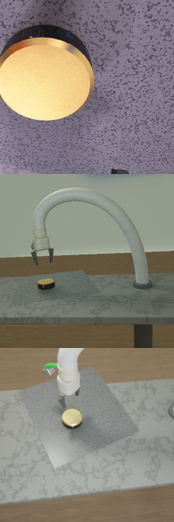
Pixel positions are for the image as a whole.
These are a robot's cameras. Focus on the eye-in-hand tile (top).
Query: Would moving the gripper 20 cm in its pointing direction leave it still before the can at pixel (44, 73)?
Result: no
